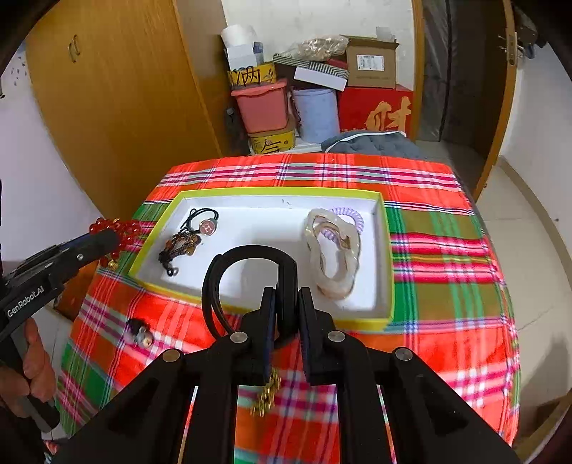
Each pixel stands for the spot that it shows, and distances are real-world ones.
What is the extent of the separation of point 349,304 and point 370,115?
101.7 centimetres

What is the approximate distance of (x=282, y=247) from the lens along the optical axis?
245 millimetres

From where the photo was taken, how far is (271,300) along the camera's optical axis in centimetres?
10.8

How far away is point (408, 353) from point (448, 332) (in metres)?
0.15

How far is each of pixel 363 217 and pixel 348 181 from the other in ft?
0.27

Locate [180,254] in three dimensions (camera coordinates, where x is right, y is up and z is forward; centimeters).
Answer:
(-13.2, -1.9, 25.9)

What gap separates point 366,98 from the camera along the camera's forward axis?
0.81 meters

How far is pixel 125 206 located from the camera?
33.71 inches

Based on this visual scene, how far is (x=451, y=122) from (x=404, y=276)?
70.30 inches

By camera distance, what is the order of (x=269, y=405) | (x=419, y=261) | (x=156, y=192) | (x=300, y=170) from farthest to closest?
(x=156, y=192) → (x=300, y=170) → (x=419, y=261) → (x=269, y=405)

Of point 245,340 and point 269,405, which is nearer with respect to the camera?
point 245,340

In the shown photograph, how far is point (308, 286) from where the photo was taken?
0.691 ft

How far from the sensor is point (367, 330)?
0.565 ft

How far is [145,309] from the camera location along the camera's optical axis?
216 mm

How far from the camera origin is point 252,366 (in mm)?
69

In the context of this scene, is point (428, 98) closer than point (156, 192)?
No

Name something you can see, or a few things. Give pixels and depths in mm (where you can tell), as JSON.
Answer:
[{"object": "clear chunky bracelet", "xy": [334, 257]}, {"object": "small dark charm", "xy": [141, 334], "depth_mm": 182}, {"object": "wooden wardrobe", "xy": [118, 100]}, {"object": "purple coil hair tie", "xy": [349, 213]}, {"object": "round pendant", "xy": [208, 226], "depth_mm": 269}, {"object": "black bangle", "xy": [247, 271]}]

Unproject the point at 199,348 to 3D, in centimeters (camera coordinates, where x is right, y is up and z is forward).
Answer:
(-8.3, -10.6, 18.4)
